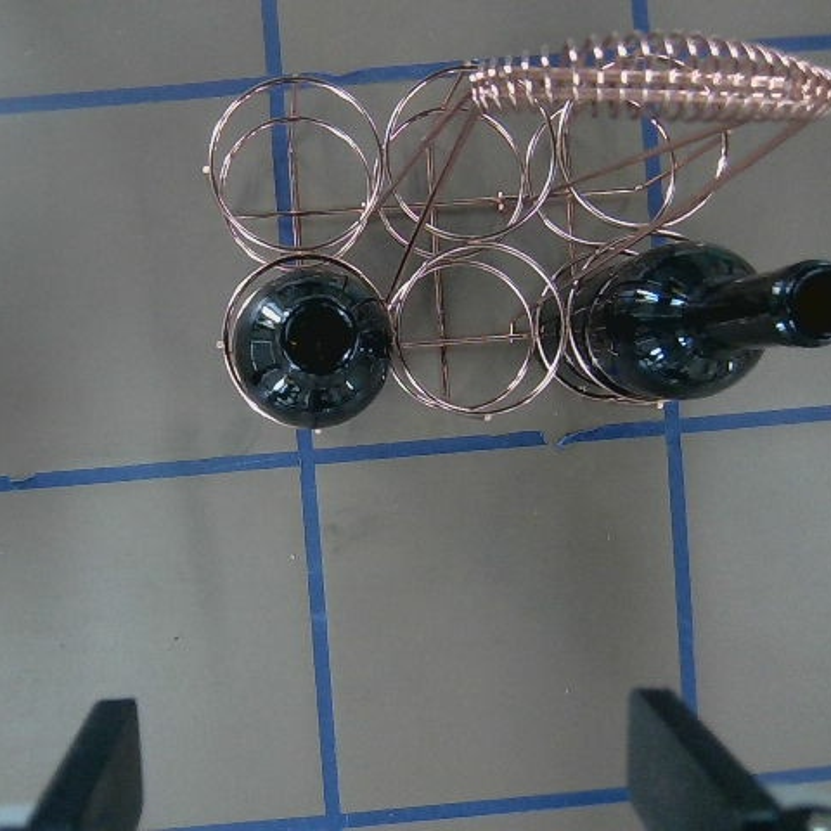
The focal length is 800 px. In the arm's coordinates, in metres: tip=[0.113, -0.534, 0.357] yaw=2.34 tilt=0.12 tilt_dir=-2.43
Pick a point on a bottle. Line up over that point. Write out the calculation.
Bottle: at (674, 321)
Going straight down, the gripper lands at: (336, 520)
Error right in the image: about 0.142 m
Error up in the image: about 0.101 m
Image right, in the arm's axes = (cos(yaw), sin(yaw)) = (cos(2.34), sin(2.34)) = (-0.696, 0.718)
Image up, in the arm's axes = (-sin(yaw), cos(yaw)) = (-0.718, -0.696)
Move = error right * image right + error up * image up = 0.142 * (-0.696, 0.718) + 0.101 * (-0.718, -0.696) = (-0.171, 0.032) m
Goal = tip + move = (0.113, -0.534) + (-0.171, 0.032) = (-0.058, -0.502) m
Distance to move = sqrt((-0.171)^2 + 0.032^2) = 0.174 m
Lined up before moving (within 0.02 m)? 0.174 >= 0.02, so no
